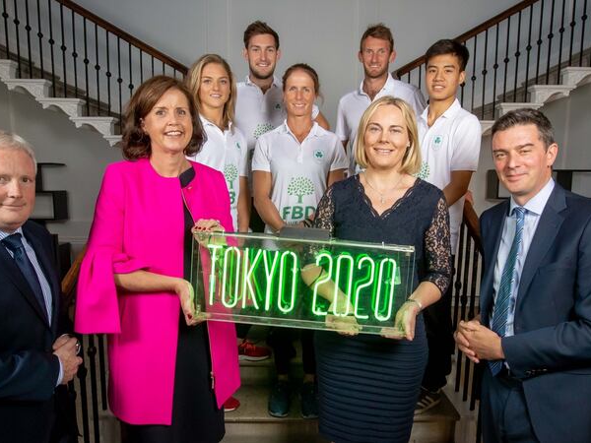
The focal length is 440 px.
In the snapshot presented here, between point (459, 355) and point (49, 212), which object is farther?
point (49, 212)

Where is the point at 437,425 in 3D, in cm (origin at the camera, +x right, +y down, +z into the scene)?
(81, 118, 260)

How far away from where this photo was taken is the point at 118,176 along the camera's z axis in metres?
1.44

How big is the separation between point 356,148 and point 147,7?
18.6ft

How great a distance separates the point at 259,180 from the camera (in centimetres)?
242

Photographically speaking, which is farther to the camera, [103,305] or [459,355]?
[459,355]

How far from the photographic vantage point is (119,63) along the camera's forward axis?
221 inches

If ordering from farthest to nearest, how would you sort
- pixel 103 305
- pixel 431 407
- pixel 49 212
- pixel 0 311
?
pixel 49 212
pixel 431 407
pixel 103 305
pixel 0 311

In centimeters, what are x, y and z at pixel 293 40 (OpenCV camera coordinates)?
(-4, -252, 618)

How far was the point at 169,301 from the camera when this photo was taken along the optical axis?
1.47 m

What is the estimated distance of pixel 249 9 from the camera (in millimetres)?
6080

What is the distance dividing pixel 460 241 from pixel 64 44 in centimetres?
552

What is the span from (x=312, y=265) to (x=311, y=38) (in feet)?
18.2

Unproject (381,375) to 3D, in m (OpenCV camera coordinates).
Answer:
(0.30, 0.55, 1.60)

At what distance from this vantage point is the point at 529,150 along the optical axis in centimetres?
144

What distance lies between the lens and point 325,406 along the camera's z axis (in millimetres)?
1674

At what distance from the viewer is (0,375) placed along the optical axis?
112 centimetres

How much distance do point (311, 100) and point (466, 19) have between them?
4.97m

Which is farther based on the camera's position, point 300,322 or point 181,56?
point 181,56

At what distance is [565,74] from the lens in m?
5.33

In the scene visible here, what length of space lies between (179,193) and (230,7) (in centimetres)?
541

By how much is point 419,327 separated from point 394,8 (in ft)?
18.8

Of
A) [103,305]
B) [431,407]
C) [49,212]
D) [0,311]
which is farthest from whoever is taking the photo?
[49,212]
